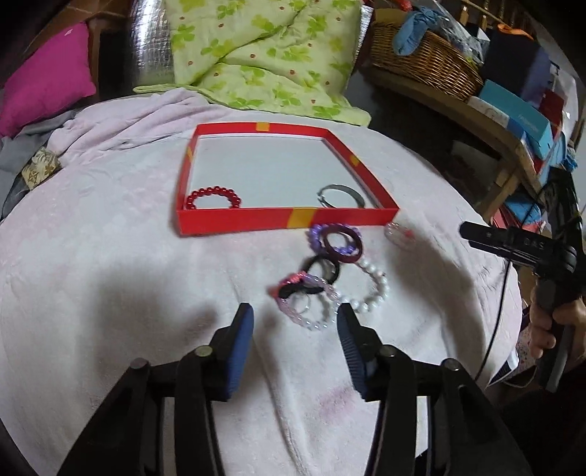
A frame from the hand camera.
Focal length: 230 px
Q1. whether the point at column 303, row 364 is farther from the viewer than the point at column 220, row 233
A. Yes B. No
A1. B

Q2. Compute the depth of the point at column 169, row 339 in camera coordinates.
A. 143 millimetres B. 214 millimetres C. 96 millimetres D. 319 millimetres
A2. A

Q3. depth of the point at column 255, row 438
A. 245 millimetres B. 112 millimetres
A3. B

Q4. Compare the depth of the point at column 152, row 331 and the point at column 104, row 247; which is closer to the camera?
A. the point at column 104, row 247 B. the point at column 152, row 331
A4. B

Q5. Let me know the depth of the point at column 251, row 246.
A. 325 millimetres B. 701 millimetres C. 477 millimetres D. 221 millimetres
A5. D

